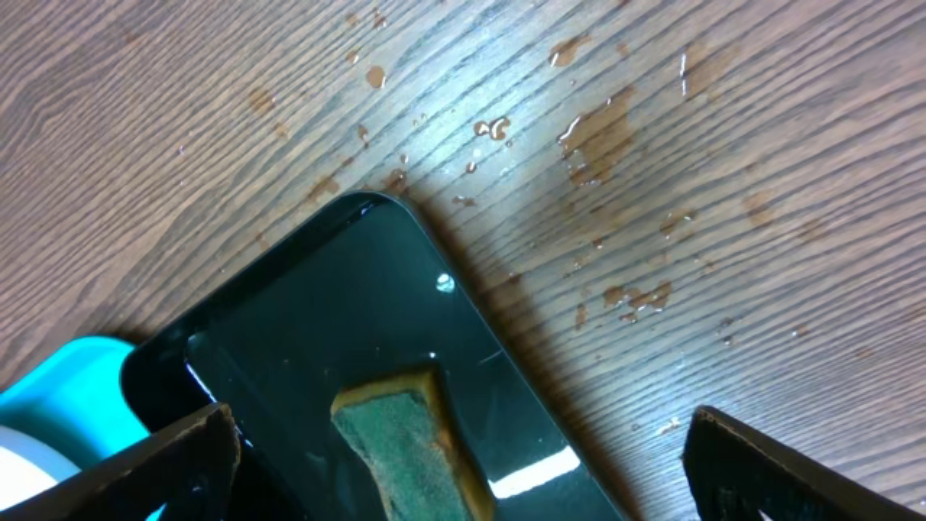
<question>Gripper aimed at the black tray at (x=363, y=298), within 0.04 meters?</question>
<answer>no</answer>
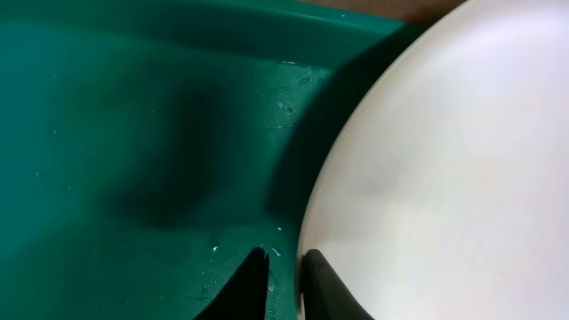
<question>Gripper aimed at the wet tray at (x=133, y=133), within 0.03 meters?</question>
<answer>no</answer>
